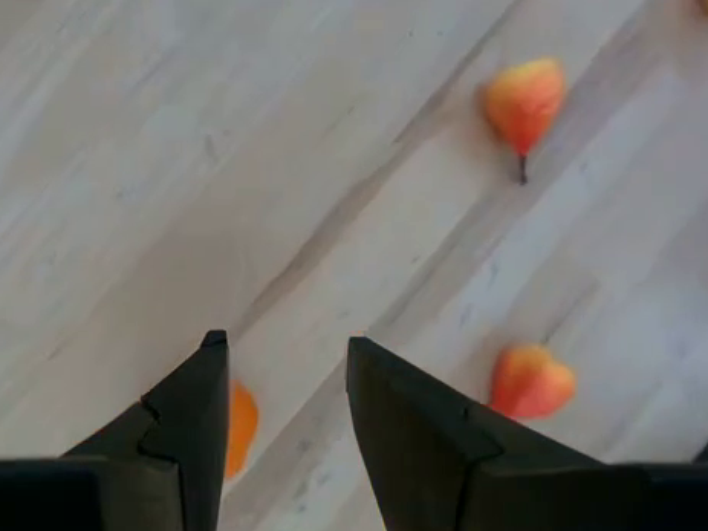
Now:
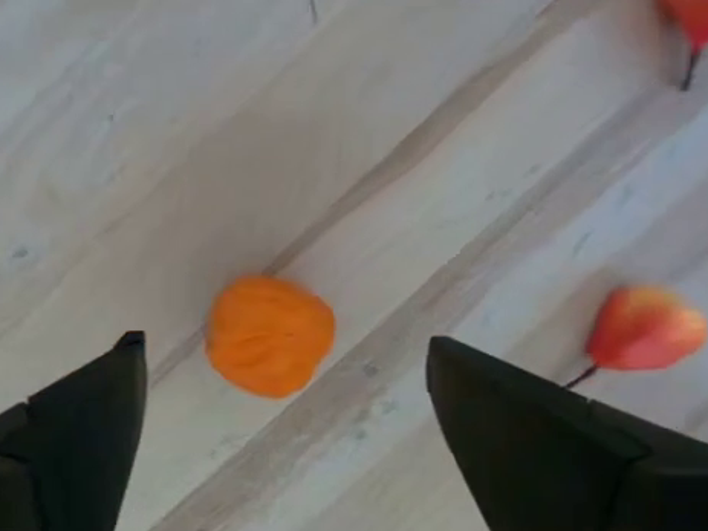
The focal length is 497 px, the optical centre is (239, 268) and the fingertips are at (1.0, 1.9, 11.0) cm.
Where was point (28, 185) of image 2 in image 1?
out of view
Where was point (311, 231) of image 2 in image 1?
[232, 333]
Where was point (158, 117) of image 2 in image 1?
[91, 252]
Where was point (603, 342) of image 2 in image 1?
[500, 397]
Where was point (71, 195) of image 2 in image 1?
[22, 326]
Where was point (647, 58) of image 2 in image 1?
[487, 165]
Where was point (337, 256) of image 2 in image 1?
[257, 351]
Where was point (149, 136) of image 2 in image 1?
[85, 269]
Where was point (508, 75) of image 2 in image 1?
[377, 190]
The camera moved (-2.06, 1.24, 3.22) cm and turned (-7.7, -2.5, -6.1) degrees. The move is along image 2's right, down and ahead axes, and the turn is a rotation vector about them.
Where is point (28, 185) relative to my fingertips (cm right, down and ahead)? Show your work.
In image 1: out of view, so can't triangulate
Depth by eye: about 16.4 cm
Right of the camera = (x - centre x) * depth / focal length = (28 - 239) * 16.4 / 497 = -7.0 cm
Down from the camera = (y - centre y) * depth / focal length = (185 - 268) * 16.4 / 497 = -2.7 cm
Offset = (right, down, depth) - fingertips = (-7.0, -2.7, 16.4) - (1.0, 1.9, 11.0) = (-8.0, -4.6, 5.4) cm
Would closing now pinch that exact spot? no
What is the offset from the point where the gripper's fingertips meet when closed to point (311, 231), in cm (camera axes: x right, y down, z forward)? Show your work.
In image 1: (232, 333)
Lens distortion: small
Without the rotation = (232, 333) rotated by (7.7, 2.5, 6.1) degrees = (250, 266)
Disparity in x = 250 - 311 = -61 px
Pixels from centre = 250 - 239 = 11 px
Depth = (focal length * move right - pixels from centre * move ahead) / disparity = (497 * (-2.06) - 11 * 3.22) / (-61) = (-1023.82 - 35.42) / (-61) = -1059.24 / (-61) = 17.4 cm
Right of the camera = (x - centre x) * depth / focal length = (311 - 239) * 17.4 / 497 = 2.5 cm
Down from the camera = (y - centre y) * depth / focal length = (231 - 268) * 17.4 / 497 = -1.3 cm
Offset = (right, down, depth) - fingertips = (2.5, -1.3, 17.4) - (1.0, 1.9, 11.0) = (1.5, -3.2, 6.4) cm
Would closing now pinch that exact spot? no
